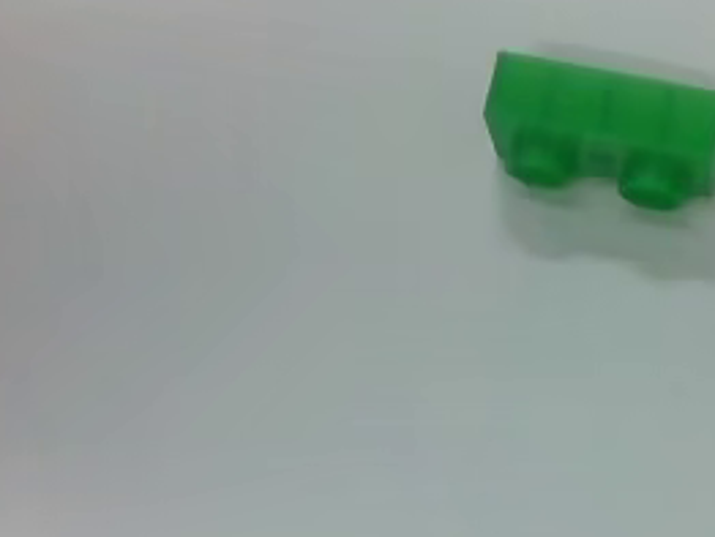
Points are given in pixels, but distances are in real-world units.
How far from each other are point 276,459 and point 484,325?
0.034m

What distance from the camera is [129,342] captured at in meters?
0.236

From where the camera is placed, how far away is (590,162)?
0.226 meters

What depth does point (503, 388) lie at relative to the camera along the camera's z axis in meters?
0.224

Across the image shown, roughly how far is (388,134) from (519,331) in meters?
0.035

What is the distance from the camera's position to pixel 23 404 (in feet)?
0.774

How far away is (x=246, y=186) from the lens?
24.0cm

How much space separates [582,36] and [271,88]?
0.045 meters

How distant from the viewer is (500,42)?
240 mm

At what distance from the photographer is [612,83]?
22.3 centimetres

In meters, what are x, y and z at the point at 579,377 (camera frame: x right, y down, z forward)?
(0.030, 0.015, 0.222)

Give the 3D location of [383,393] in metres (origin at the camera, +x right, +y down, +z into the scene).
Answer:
(0.003, 0.017, 0.227)

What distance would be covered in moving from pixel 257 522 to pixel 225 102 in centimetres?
6.2

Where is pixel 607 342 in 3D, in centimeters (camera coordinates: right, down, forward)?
(3.4, 1.0, 22.3)

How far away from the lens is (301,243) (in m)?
0.236

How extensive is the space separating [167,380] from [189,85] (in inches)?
1.73

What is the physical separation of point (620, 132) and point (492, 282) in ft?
0.090

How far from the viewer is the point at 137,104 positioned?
0.248 metres
